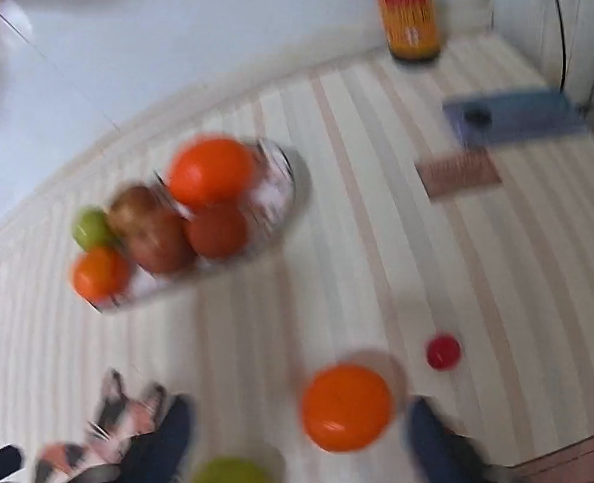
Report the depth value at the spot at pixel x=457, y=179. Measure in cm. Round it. 31 cm
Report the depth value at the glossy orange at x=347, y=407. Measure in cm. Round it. 21 cm
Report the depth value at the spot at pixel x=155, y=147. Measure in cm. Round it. 50 cm
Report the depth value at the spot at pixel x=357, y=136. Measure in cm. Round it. 38 cm
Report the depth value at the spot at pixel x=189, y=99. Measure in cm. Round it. 46 cm
